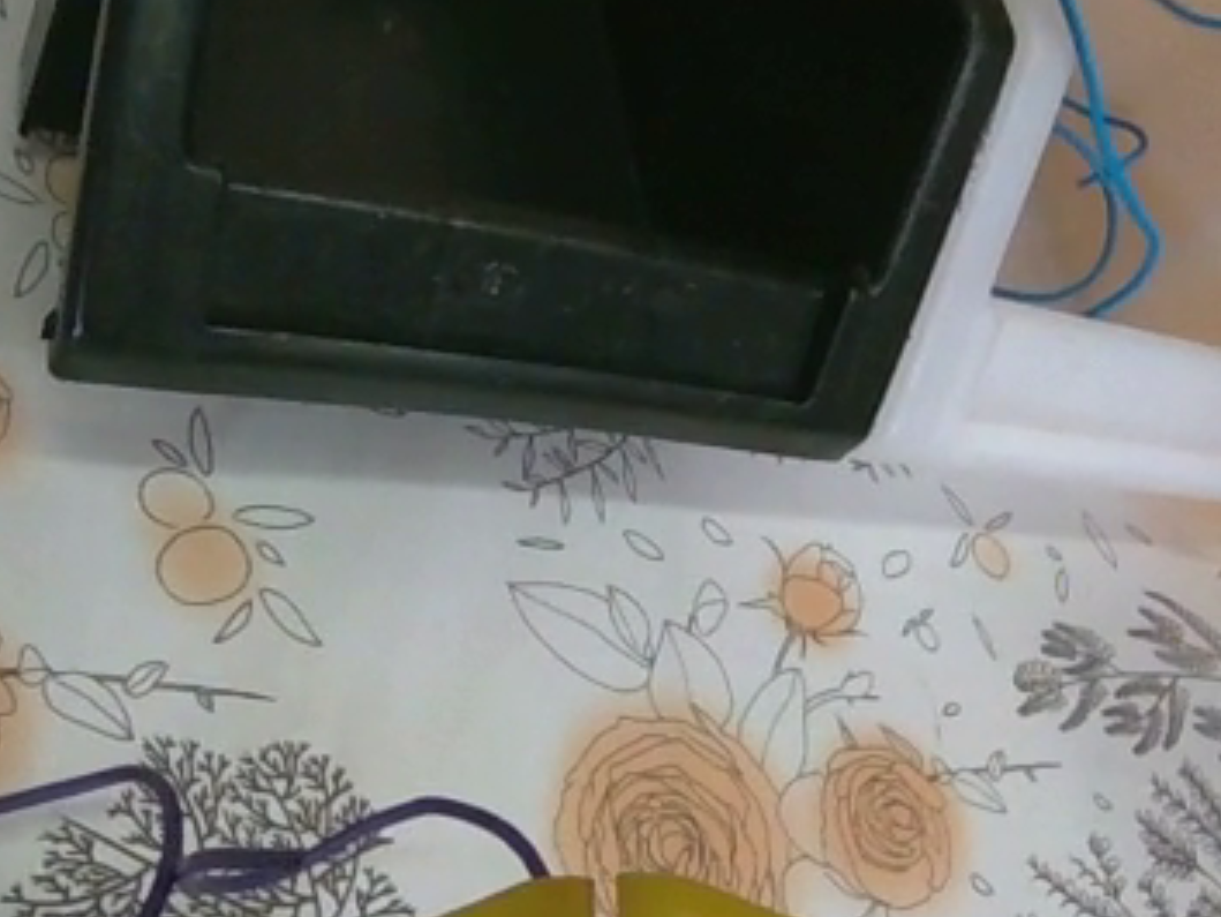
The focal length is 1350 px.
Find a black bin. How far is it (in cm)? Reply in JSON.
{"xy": [520, 32], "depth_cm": 25.5}
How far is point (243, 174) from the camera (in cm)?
15.3
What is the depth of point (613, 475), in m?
0.221
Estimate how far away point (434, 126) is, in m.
0.232
